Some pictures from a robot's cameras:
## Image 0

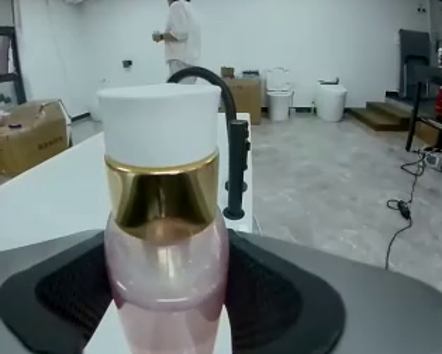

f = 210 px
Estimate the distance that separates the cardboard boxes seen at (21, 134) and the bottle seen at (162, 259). I'd say 2.25 metres.
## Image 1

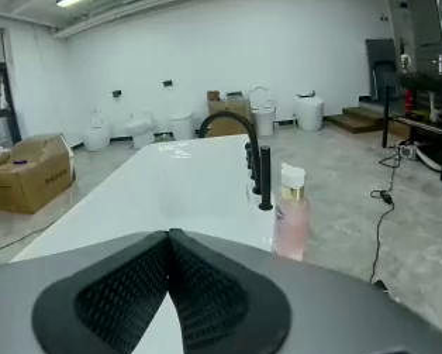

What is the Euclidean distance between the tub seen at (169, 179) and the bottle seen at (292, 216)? 1.17 metres or so.
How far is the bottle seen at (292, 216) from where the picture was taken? It's 0.36 metres away.
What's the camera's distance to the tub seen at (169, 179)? I'd estimate 1.44 metres.
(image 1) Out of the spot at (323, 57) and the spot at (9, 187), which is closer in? Going with the spot at (9, 187).
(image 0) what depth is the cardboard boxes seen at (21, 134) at That's 1.40 metres.
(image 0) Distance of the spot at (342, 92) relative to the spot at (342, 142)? Approximately 1.00 metres.
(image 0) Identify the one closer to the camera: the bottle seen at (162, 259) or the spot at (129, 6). The bottle seen at (162, 259) is in front.
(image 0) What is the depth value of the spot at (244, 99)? Looks like 2.78 metres.
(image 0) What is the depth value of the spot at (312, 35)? Its depth is about 2.81 metres.
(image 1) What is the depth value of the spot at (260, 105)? Maybe 3.40 metres.
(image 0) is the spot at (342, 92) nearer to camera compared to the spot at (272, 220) Nope.
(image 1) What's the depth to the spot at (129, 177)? The depth is 1.10 metres.
